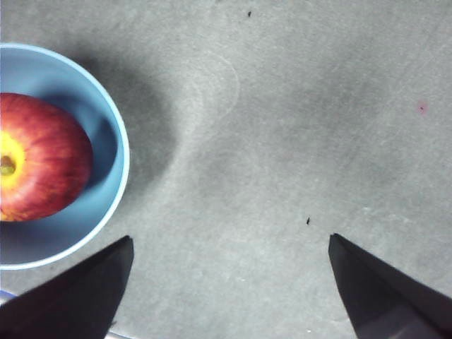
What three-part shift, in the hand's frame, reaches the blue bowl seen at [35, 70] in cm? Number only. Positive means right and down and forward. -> (-11.9, -5.7, +9.8)
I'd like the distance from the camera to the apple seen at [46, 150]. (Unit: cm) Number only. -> 16.5
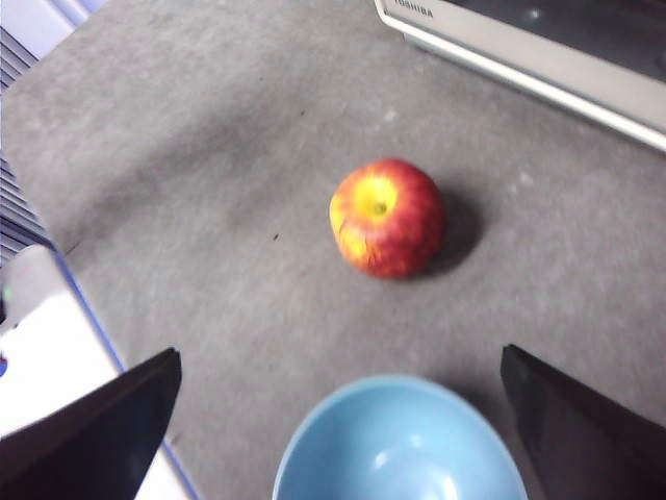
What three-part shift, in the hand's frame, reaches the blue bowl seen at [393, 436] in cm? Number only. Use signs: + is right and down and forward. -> (+2.9, +12.5, +10.7)
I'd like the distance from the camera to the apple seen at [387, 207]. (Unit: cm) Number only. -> 27.9
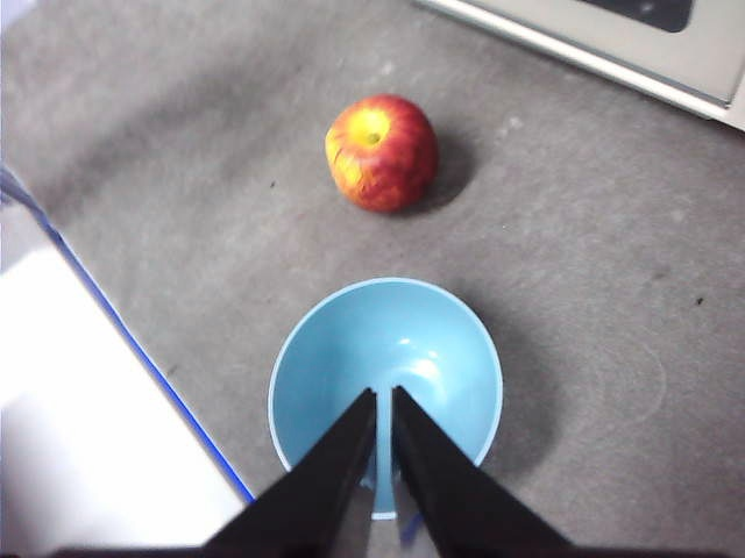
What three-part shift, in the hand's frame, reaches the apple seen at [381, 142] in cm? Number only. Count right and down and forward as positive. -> (-0.1, -3.3, +22.7)
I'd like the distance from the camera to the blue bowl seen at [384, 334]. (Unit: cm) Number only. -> 31.5
